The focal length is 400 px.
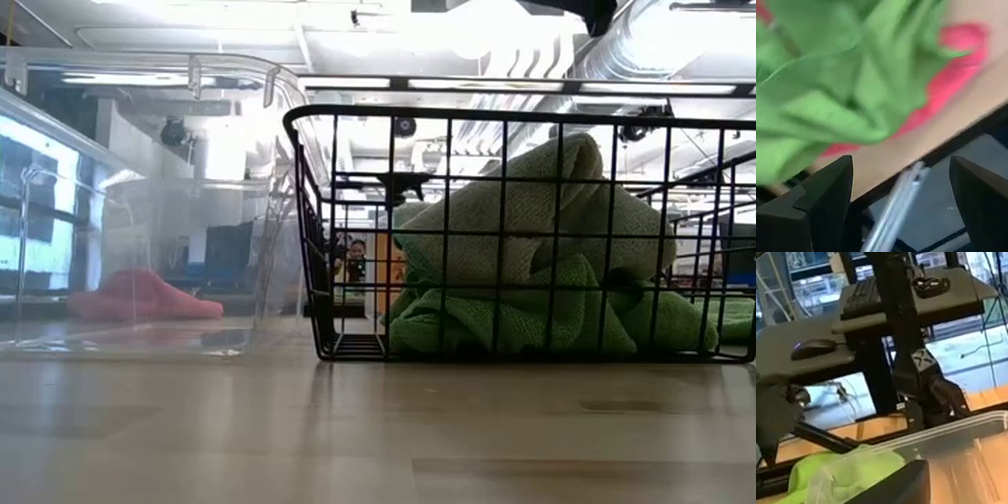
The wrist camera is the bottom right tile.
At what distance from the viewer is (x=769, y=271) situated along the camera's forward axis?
326.4 cm

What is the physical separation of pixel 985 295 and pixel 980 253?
256.9cm

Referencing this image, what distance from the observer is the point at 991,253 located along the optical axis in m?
3.440

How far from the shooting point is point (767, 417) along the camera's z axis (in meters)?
0.500

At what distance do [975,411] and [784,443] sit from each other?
0.395 m

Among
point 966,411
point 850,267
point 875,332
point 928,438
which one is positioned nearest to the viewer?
point 928,438

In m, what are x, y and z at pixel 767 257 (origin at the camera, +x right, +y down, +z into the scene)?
(-0.777, -0.857, 3.225)

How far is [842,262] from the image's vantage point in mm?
2454

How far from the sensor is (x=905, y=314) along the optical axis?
625 millimetres

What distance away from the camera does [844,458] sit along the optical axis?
505 mm

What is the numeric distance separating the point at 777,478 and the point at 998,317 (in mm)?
3175

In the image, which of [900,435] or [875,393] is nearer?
[900,435]

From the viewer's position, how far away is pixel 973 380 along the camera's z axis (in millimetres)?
2863

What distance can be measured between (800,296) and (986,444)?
317.7 cm

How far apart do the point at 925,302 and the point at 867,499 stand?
1094mm

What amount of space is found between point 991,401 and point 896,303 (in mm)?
327

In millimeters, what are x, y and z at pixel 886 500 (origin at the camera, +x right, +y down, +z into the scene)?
(1, 24, 80)

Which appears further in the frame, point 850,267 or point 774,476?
point 850,267

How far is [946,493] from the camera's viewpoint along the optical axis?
0.591 m

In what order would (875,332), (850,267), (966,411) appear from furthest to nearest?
(850,267), (875,332), (966,411)

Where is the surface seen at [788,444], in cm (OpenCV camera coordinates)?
(-18.0, 13.7, 86.7)

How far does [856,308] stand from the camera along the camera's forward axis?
113.1 centimetres
